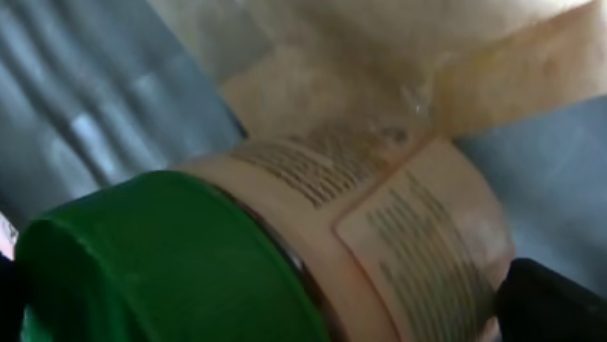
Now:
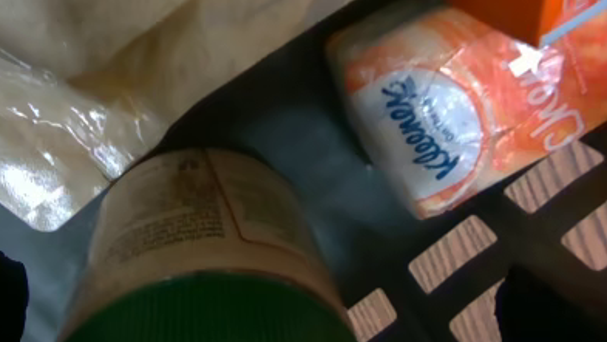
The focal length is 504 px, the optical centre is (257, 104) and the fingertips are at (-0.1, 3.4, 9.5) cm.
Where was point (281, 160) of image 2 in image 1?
[542, 179]
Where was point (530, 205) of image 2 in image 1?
out of view
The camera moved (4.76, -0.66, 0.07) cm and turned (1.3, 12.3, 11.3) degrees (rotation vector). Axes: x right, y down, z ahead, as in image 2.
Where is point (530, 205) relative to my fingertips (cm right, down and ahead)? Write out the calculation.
In image 1: out of view, so can't triangulate
Estimated depth ≈ 14.0 cm
Right of the camera = (x − centre x) × depth / focal length = (530 − 257) × 14.0 / 504 = 7.6 cm
Down from the camera = (y − centre y) × depth / focal length = (205 − 104) × 14.0 / 504 = 2.8 cm
Offset = (right, down, depth) − fingertips = (7.6, 2.8, 14.0) − (-0.1, 3.4, 9.5) = (7.7, -0.6, 4.5) cm
Between the fingers? no
